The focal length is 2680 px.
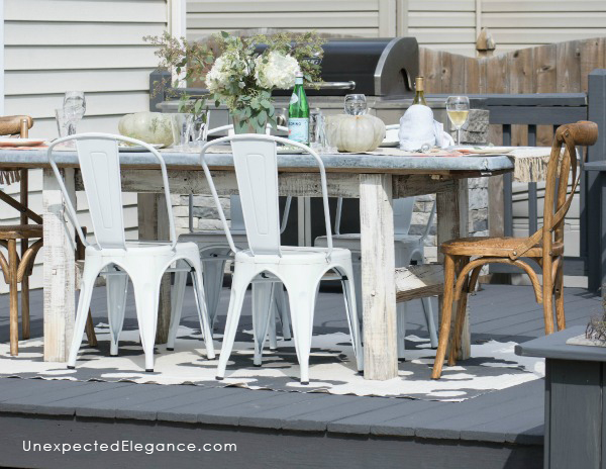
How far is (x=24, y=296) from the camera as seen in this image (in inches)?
446

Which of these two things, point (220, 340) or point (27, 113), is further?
point (27, 113)

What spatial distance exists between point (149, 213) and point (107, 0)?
3.98m

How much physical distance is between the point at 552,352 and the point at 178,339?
15.2ft

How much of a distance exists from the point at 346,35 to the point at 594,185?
8.84 metres

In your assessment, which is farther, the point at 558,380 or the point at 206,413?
the point at 206,413

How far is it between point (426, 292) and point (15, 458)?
1814mm

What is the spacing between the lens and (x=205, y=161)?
969 cm

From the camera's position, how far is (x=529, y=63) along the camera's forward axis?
823 inches

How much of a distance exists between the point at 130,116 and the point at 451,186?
1.29 meters

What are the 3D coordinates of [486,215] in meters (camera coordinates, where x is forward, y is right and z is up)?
(14.51, 0.99, 0.10)

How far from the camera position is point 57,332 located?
10.3 m

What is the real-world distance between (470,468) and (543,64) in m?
13.1

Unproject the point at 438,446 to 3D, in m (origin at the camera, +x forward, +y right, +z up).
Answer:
(8.05, 0.41, -0.63)

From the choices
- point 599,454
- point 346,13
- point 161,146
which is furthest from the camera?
point 346,13

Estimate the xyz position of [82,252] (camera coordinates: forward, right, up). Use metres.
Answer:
(11.24, -0.92, -0.07)

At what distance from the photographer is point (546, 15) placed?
23.9m

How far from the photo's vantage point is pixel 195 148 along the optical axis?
34.2 ft

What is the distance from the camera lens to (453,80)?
69.1 ft

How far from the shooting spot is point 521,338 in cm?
1139

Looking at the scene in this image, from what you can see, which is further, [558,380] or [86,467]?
[86,467]

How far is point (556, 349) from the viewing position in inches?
273

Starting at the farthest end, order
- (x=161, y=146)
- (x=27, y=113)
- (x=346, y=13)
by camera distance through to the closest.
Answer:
(x=346, y=13)
(x=27, y=113)
(x=161, y=146)
